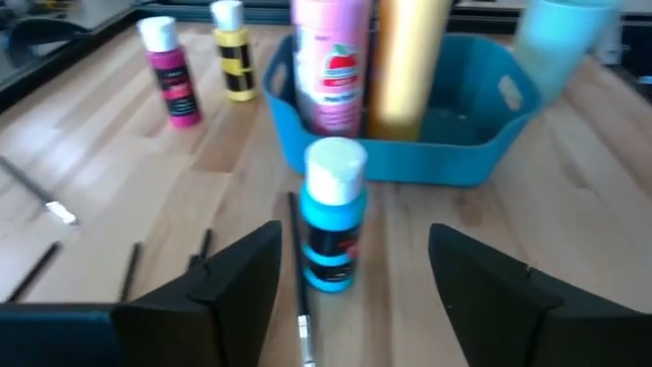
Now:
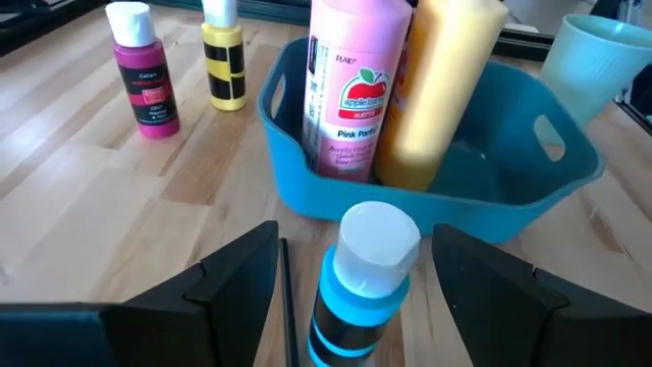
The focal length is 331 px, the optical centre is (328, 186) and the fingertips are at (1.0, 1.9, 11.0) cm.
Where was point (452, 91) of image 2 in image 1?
[418, 54]
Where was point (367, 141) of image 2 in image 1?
[350, 104]
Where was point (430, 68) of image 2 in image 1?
[395, 40]
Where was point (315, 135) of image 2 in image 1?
[307, 103]
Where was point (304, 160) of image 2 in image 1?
[300, 123]
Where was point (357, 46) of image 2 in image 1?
[328, 26]
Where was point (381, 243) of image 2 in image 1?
[340, 163]
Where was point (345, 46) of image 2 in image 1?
[319, 27]
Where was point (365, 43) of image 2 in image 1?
[334, 22]
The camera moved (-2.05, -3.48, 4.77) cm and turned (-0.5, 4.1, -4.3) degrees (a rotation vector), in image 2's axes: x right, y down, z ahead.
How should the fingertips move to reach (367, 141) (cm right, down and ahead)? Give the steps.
Match in image 1: (350, 104)
Lens distortion: small
Without the rotation = (350, 104) rotated by (0.5, -4.1, 4.3) degrees = (333, 102)
Shift in y = 102 - 141 = -39 px
Pixels from centre = 102 - 186 = -84 px
Depth = (focal length * move down - pixels from centre * move ahead) / shift = (331 * (-3.48) - (-84) * 4.77) / (-39) = (-1151.88 - (-400.68)) / (-39) = -751.2 / (-39) = 19.3 cm
Right of the camera = (x - centre x) * depth / focal length = (367 - 328) * 19.3 / 331 = 2.3 cm
Down from the camera = (y - centre y) * depth / focal length = (141 - 186) * 19.3 / 331 = -2.6 cm
Offset = (right, down, depth) - fingertips = (2.3, -2.6, 19.3) - (1.0, 1.9, 11.0) = (1.3, -4.5, 8.3) cm
Between the fingers? no
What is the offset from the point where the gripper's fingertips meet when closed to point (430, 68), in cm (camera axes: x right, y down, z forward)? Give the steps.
Match in image 1: (395, 40)
Lens distortion: small
Without the rotation = (395, 40) rotated by (0.5, -4.1, 4.3) degrees = (382, 43)
Shift in x = 382 - 430 = -48 px
Pixels from centre = 382 - 328 = 54 px
Depth = (focal length * move right - pixels from centre * move ahead) / shift = (331 * (-2.05) - 54 * 4.77) / (-48) = (-678.55 - 257.58) / (-48) = -936.13 / (-48) = 19.5 cm
Right of the camera = (x - centre x) * depth / focal length = (430 - 328) * 19.5 / 331 = 6.0 cm
Down from the camera = (y - centre y) * depth / focal length = (68 - 186) * 19.5 / 331 = -7.0 cm
Offset = (right, down, depth) - fingertips = (6.0, -7.0, 19.5) - (1.0, 1.9, 11.0) = (5.0, -8.9, 8.5) cm
Between the fingers? no
